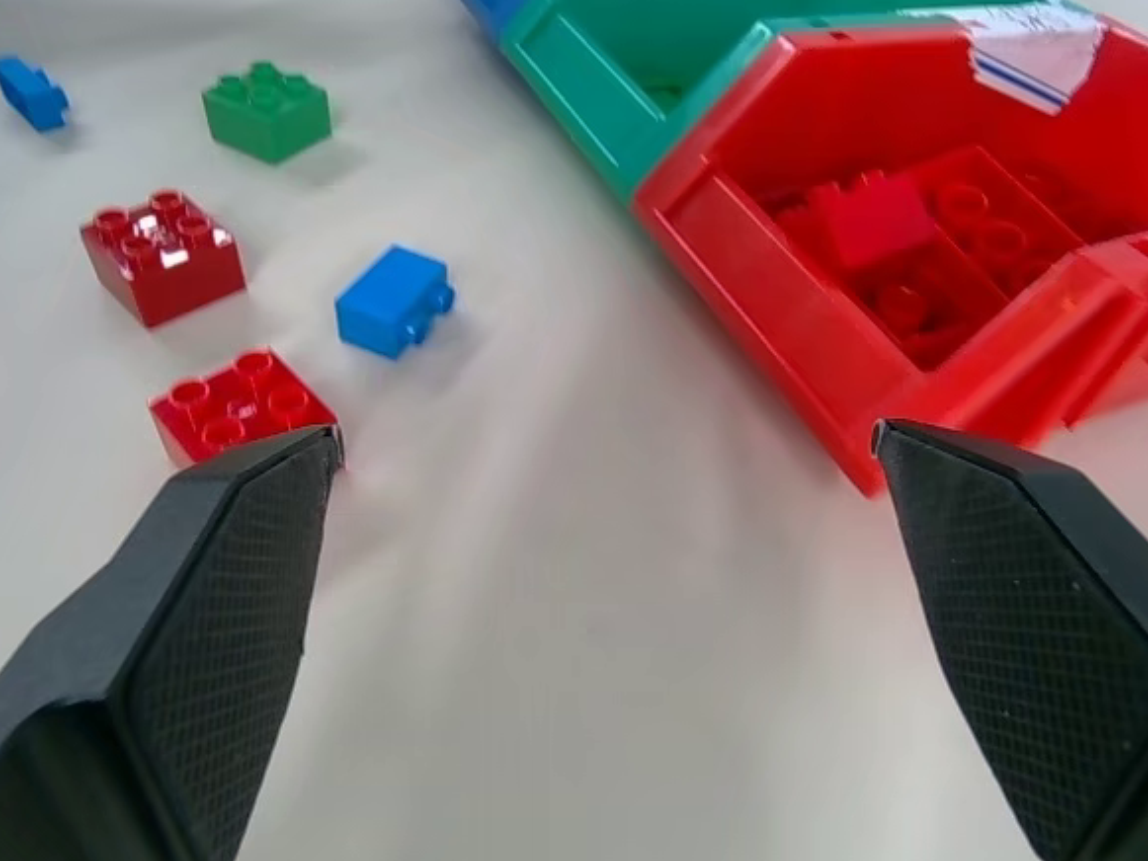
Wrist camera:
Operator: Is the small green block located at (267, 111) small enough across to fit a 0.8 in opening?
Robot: No
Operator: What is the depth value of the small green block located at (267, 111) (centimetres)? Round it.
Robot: Close to 28 cm.
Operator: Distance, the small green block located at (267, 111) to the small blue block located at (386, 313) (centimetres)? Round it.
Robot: I get 12 cm.
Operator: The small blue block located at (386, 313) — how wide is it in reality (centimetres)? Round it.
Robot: Roughly 4 cm.
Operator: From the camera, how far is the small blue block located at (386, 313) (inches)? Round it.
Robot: About 9 in.
